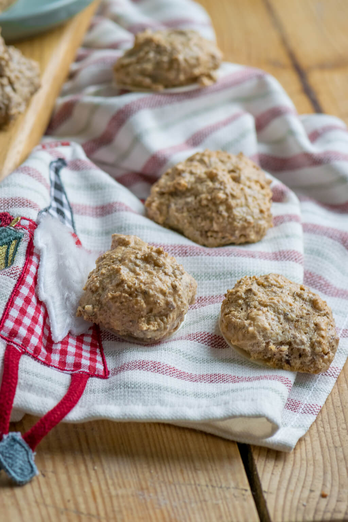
distance from the cookie with nutty texture @ (214, 198) to the spot at pixel (237, 181)?
Options: 1.7 centimetres | 3.5 centimetres
1.7 centimetres

How far into the scene is the cookie with nutty texture @ (214, 198), counting from the camera?
Options: 35.1 centimetres | 16.3 centimetres
35.1 centimetres

Could you estimate how far the spot at pixel (94, 97) is from the camera?
Options: 41.4 centimetres | 188.1 centimetres | 68.6 centimetres | 113.6 centimetres
41.4 centimetres

The spot at pixel (237, 181) or the spot at pixel (346, 103): which one is farther away from the camera?
Options: the spot at pixel (237, 181) | the spot at pixel (346, 103)
the spot at pixel (346, 103)

